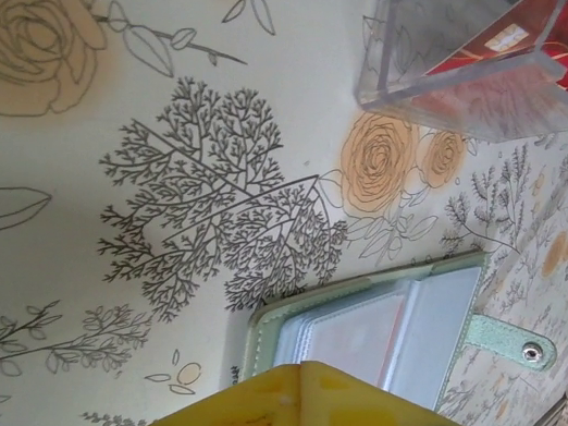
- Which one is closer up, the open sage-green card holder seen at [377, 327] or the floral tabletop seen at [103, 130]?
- The floral tabletop
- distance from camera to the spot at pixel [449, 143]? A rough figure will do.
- About 17 centimeters
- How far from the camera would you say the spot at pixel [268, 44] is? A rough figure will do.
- About 10 centimeters
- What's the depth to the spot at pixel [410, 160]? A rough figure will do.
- About 16 centimeters
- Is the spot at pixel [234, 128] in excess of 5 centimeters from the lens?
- Yes
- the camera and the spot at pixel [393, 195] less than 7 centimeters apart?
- No
